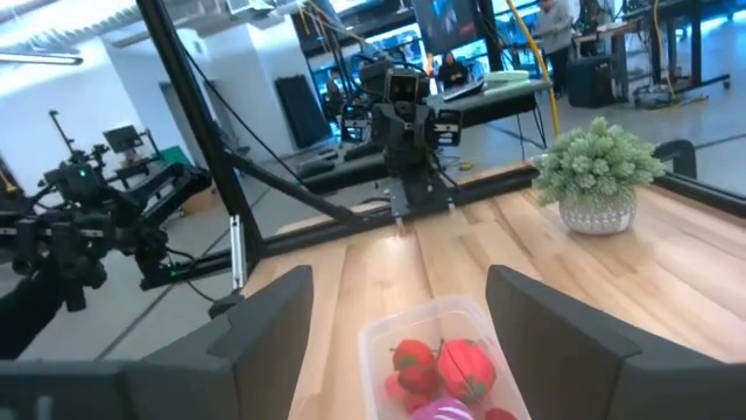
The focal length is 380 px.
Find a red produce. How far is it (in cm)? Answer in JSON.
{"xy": [464, 363], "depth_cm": 31.2}
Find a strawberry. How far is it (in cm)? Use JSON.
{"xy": [413, 354], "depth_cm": 35.7}
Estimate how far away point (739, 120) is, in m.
2.85
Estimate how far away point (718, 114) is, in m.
3.08
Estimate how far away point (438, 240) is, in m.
0.64
